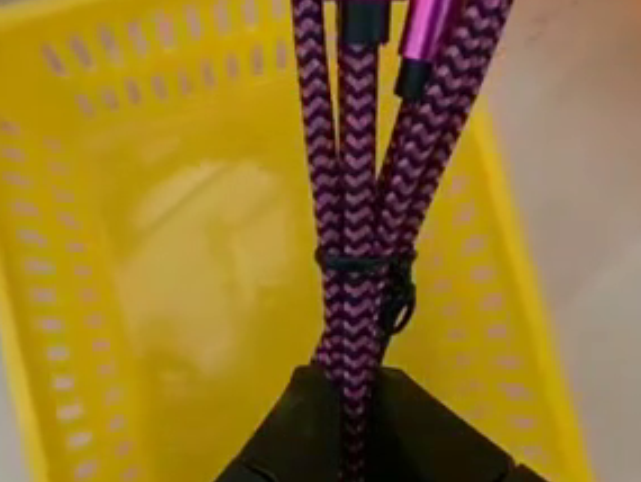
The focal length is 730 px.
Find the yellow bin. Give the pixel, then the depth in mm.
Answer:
(210, 289), 204 mm

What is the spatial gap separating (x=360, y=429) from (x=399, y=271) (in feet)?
0.067

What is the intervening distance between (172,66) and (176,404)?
9.1 cm

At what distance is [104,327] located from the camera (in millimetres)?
192

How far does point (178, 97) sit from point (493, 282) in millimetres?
100

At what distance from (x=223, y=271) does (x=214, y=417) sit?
4.1 centimetres

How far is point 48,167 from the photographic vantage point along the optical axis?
0.606 feet

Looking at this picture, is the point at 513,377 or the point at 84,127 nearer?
the point at 513,377

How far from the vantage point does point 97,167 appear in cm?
20.5

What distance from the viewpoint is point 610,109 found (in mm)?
221

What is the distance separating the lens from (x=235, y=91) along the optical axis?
0.206 meters

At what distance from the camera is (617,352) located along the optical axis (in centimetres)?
21.2

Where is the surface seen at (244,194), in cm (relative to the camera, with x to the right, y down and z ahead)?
(-2.2, -1.3, 20.8)

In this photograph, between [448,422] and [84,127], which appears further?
[84,127]

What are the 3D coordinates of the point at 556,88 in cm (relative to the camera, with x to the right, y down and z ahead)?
(6.8, -4.4, 22.1)

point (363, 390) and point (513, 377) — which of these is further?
point (513, 377)

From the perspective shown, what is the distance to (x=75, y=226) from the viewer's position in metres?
0.191

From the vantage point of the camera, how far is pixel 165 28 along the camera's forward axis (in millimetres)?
172
